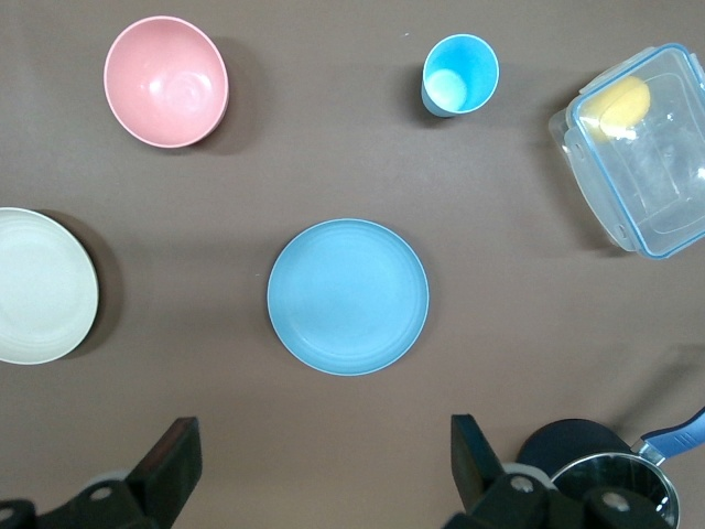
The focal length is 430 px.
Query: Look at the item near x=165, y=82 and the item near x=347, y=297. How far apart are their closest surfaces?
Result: 15.9 cm
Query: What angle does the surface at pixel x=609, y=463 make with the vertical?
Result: 64°
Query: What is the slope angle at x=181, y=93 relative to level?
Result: 4°
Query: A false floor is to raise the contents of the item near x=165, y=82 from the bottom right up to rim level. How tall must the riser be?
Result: 3.7 cm
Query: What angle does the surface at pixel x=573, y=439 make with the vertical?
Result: 4°
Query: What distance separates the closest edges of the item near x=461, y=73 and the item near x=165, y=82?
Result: 21.4 cm
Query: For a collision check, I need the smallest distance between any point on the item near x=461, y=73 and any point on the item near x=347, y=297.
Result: 14.0 cm
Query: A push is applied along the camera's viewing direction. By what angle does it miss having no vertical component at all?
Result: 82°
